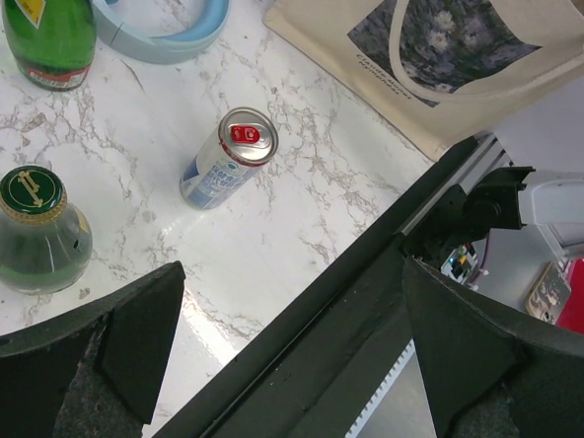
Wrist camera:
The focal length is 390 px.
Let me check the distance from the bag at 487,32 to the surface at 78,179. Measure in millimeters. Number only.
447
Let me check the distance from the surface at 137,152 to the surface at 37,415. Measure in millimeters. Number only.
370
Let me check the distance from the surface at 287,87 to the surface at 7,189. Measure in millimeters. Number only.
414
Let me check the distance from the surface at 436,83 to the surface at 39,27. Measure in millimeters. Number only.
443
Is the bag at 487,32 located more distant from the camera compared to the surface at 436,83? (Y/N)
N
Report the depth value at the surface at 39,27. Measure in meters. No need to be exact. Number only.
0.30
